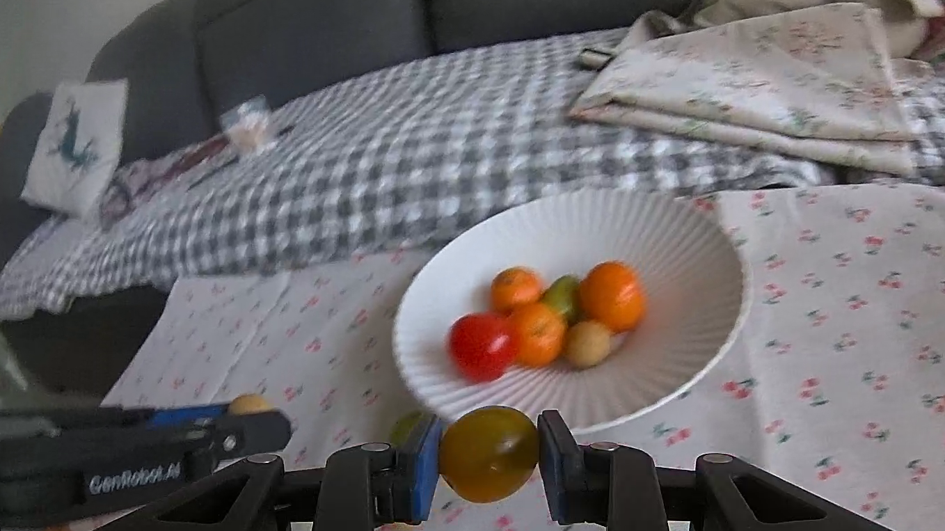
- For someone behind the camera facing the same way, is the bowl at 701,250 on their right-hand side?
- yes
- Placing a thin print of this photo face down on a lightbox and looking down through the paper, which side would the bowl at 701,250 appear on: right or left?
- left
